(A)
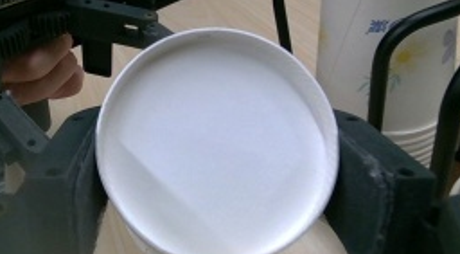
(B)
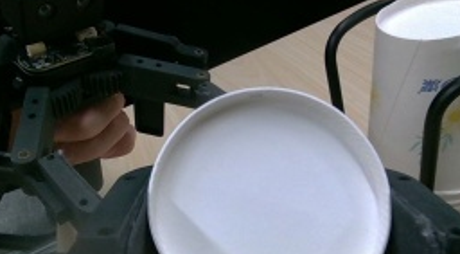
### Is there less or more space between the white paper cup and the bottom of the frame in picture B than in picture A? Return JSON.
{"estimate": "less"}

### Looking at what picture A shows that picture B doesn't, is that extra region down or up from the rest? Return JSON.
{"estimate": "down"}

